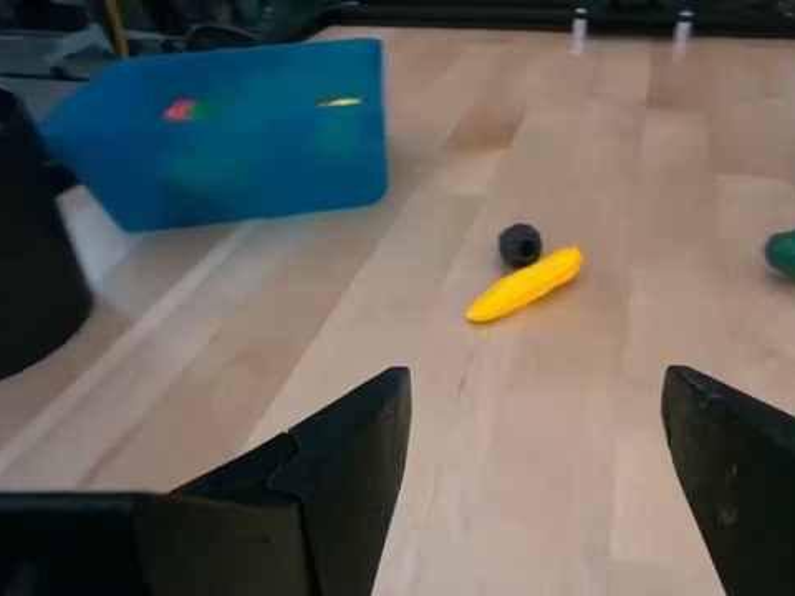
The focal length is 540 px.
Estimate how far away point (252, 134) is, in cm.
28.8
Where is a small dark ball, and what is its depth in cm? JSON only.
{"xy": [519, 239], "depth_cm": 26.6}
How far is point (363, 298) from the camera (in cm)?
26.7
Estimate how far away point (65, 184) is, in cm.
35.9
